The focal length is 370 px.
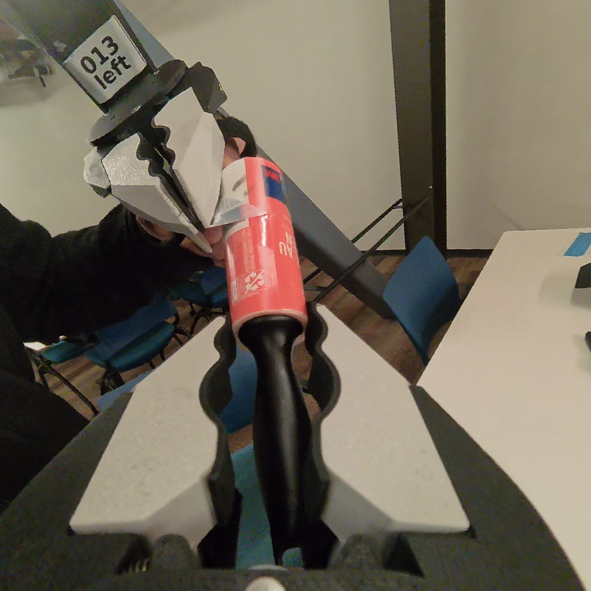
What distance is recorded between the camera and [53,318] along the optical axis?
0.396 metres

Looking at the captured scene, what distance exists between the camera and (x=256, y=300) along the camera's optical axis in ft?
0.412

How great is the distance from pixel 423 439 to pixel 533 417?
842 mm

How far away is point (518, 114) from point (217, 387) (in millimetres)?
3077

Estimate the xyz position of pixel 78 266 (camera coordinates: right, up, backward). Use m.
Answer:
(-0.230, 0.027, -0.379)

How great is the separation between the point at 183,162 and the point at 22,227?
13.02 inches

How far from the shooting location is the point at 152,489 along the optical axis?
61 mm

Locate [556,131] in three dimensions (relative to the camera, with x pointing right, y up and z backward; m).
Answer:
(1.572, 0.960, -2.537)

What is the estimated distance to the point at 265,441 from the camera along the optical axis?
4.11 inches

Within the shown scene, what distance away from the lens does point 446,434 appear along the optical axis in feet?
0.259

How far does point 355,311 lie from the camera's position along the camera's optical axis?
2760 millimetres

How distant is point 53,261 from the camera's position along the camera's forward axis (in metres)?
0.387

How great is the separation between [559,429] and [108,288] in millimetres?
827

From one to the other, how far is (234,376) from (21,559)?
1.072m

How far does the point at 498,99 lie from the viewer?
2629mm

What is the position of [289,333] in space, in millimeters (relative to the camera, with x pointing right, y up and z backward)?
(-3, -15, -127)

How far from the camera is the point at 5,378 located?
22.4cm
